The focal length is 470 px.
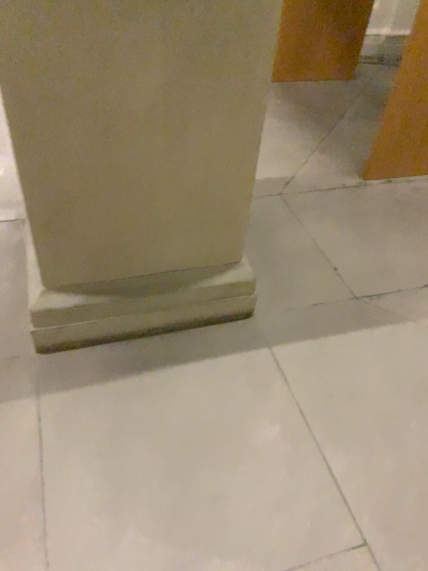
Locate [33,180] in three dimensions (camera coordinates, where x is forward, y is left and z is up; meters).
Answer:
(1.35, 0.51, 0.28)

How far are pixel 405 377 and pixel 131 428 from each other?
3.32 feet

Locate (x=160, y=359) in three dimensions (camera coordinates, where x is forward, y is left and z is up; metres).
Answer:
(1.73, 0.19, -0.29)

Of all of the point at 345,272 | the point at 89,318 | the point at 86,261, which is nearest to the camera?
the point at 86,261

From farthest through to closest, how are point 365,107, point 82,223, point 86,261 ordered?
1. point 365,107
2. point 86,261
3. point 82,223

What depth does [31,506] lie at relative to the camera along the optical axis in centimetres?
132

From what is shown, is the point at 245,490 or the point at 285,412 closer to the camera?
the point at 245,490

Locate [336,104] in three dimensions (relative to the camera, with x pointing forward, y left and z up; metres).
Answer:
(3.70, -0.97, 1.36)

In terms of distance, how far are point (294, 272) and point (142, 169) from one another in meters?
0.98

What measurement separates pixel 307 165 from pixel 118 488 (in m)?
2.23

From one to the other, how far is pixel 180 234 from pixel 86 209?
331 mm

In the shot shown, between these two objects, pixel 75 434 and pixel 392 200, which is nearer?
pixel 75 434

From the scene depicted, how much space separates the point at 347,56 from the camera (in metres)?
3.98

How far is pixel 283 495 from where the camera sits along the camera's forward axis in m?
1.39

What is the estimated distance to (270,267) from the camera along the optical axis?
85.1 inches

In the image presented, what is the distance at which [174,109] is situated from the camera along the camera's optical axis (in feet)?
4.32

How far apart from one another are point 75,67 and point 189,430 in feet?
3.63

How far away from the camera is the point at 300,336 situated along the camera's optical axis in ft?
6.15

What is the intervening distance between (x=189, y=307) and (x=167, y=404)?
38 cm

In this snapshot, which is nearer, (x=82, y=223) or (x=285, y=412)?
(x=82, y=223)

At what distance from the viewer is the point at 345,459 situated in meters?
1.50

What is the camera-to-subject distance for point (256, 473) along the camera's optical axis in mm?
1439

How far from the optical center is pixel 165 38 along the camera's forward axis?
1176 mm
